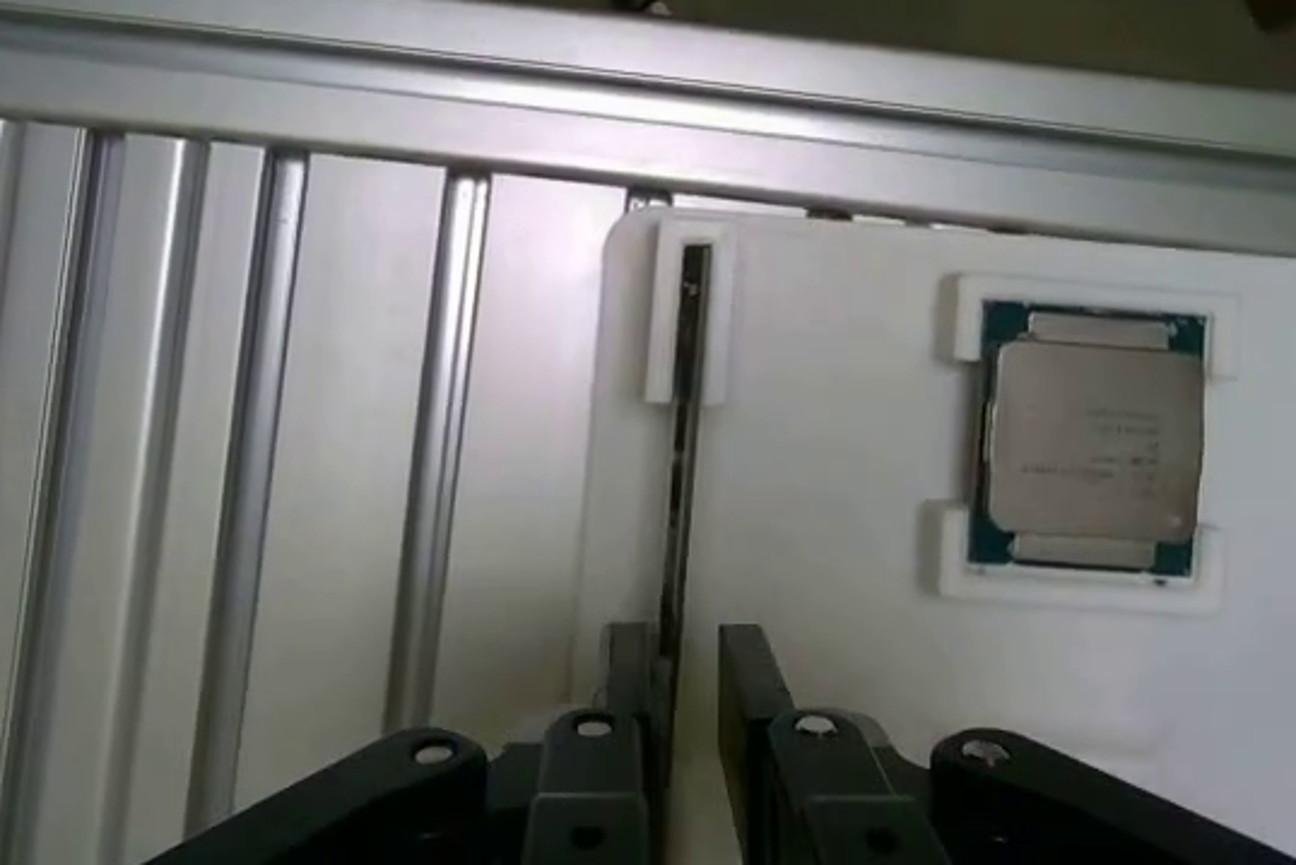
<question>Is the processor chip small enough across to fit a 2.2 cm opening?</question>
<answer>No</answer>
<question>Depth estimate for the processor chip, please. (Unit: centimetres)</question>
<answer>18.7 cm</answer>
